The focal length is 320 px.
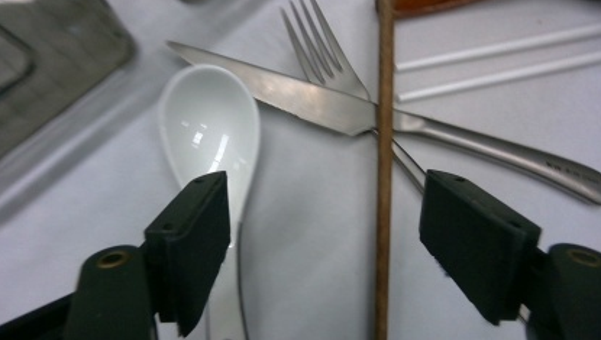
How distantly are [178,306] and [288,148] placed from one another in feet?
0.322

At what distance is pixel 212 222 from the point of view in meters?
0.081

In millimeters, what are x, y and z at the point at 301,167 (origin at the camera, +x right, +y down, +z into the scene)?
(1, -1, 152)

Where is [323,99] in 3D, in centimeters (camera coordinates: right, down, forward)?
(1.1, -3.4, 15.2)

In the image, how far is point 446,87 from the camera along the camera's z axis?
0.166 meters

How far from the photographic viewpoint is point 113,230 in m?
0.140

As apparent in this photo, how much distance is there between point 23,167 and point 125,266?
0.123m

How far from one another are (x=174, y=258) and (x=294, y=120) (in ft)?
0.344

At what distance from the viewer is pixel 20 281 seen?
0.438ft

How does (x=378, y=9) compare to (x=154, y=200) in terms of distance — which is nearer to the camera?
(x=154, y=200)

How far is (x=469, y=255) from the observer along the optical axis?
0.251ft

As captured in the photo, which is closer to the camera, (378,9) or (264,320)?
(264,320)

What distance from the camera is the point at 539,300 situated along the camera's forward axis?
61mm

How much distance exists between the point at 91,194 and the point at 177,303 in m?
0.105

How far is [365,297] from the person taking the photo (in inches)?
5.67

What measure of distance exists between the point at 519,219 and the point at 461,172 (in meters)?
0.097

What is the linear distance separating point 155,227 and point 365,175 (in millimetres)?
109

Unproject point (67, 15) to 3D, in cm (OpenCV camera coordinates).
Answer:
(-8.3, -5.5, 11.2)

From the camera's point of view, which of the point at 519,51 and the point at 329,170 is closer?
the point at 329,170

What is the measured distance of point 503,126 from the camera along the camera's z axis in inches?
6.50

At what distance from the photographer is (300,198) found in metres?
0.150
